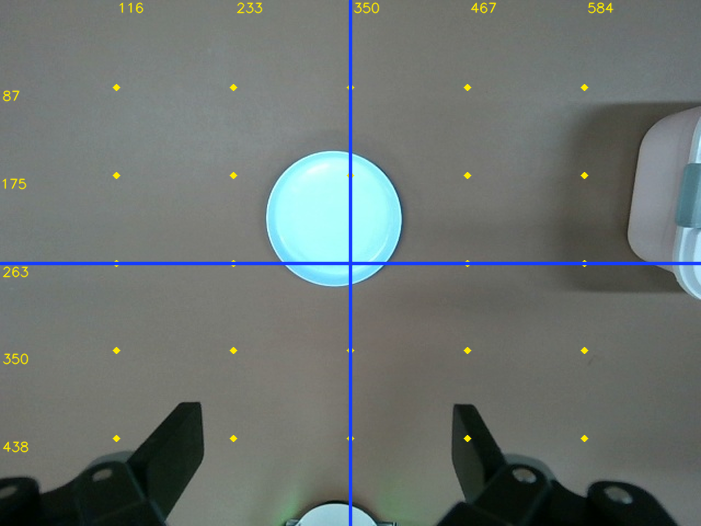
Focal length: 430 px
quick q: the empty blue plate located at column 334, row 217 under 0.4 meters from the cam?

no

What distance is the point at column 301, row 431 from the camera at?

0.674 meters

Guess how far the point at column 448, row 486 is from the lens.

0.688 meters

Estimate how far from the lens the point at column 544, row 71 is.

0.549 meters

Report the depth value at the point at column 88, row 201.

0.605 meters

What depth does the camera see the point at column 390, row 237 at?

0.591 meters

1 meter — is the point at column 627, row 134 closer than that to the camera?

yes

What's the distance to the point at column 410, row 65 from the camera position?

0.553 meters

